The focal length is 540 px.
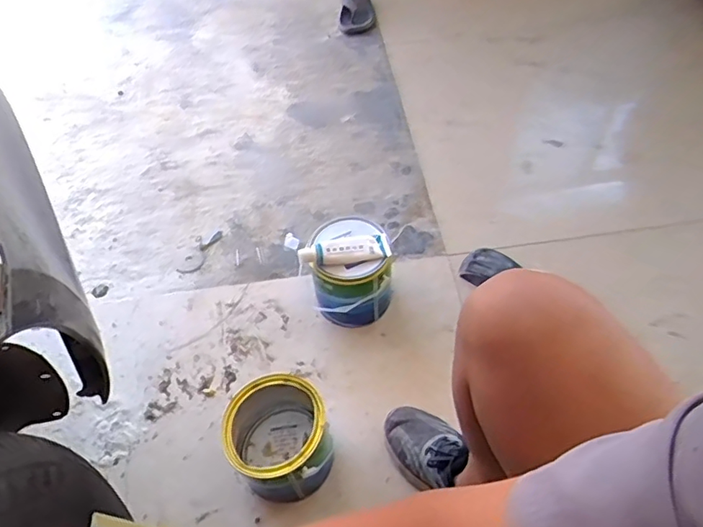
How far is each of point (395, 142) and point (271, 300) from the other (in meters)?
0.544

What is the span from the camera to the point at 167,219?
1253 mm

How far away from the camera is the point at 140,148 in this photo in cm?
138.2

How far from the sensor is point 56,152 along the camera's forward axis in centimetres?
140.8

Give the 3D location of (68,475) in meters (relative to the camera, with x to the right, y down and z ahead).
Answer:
(-0.287, 0.216, 0.551)

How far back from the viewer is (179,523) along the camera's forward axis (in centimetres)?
86.7

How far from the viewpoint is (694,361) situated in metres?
0.999

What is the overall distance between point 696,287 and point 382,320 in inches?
27.28

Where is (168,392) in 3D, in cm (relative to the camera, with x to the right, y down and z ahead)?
(-33.5, 23.7, 99.4)

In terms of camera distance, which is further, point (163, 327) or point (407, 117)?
point (407, 117)

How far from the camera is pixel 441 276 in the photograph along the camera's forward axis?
114.2 cm

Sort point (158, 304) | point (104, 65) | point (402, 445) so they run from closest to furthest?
point (402, 445) < point (158, 304) < point (104, 65)

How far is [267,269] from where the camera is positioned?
45.49 inches

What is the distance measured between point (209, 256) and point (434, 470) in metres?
0.661

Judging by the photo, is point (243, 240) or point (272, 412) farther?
point (243, 240)

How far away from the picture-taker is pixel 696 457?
245 mm

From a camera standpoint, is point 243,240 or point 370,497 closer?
point 370,497

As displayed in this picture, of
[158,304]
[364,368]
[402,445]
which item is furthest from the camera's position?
[158,304]

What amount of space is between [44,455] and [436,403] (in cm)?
63.1

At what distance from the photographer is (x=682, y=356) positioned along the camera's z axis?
100.9 centimetres

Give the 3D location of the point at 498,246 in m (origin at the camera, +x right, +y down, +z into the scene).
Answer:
(0.322, -0.037, 1.193)

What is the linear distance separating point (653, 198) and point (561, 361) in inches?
38.26

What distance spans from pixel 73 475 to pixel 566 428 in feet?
1.594
